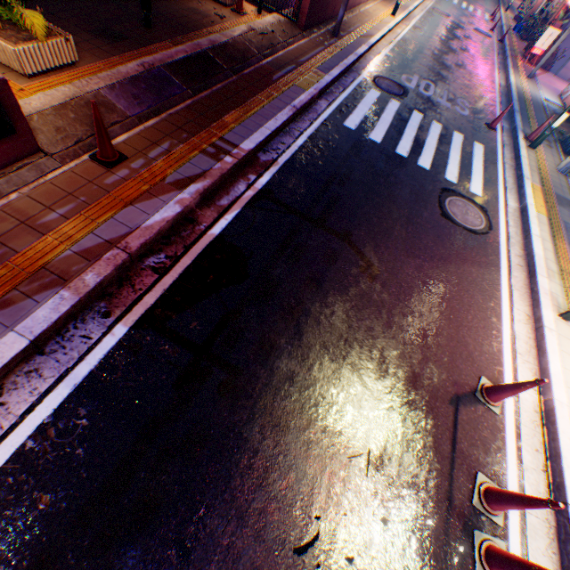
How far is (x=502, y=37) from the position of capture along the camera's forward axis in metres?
19.5

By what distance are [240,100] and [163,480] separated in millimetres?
7122

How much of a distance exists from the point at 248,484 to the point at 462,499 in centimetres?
256

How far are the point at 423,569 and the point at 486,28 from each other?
3219 centimetres

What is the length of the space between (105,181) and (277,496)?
4709 millimetres

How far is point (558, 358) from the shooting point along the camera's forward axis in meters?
4.70

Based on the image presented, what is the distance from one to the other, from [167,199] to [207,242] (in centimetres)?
90

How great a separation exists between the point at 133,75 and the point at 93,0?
138 inches

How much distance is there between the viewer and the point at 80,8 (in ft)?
21.1

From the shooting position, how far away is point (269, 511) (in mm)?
2834

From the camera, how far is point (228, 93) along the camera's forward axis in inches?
255

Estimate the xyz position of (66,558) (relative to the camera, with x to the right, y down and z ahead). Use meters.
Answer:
(-1.79, 2.24, 2.33)

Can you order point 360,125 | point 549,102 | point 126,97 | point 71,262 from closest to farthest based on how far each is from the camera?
1. point 71,262
2. point 126,97
3. point 360,125
4. point 549,102

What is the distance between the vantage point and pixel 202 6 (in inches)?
329

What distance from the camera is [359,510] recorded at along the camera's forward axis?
3.03 m

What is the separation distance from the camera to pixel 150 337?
343 cm

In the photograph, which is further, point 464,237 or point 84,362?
point 464,237

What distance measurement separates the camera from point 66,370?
3027 millimetres

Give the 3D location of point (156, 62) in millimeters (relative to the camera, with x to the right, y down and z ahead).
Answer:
(-2671, -4611, 5914)

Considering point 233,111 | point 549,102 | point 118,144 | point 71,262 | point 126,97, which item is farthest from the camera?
point 549,102

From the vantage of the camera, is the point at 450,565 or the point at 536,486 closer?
the point at 450,565

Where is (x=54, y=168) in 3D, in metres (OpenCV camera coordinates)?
(-3.31, -1.67, 4.10)

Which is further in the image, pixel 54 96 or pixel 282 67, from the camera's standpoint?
pixel 282 67
